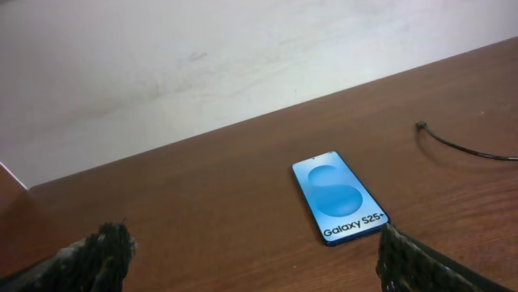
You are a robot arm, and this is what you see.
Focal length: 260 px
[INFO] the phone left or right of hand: right
